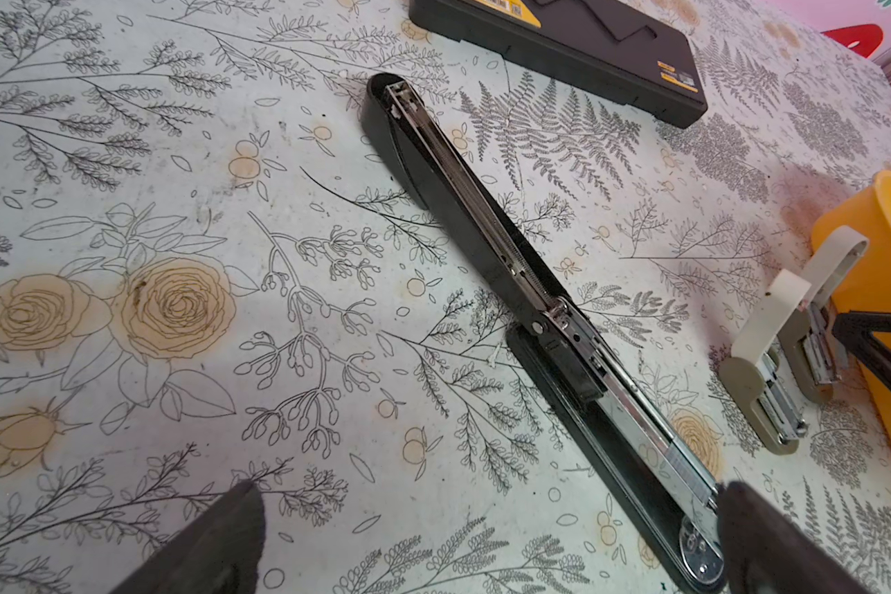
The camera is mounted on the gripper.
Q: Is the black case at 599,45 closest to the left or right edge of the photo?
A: right
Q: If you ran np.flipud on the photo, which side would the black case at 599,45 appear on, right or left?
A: right
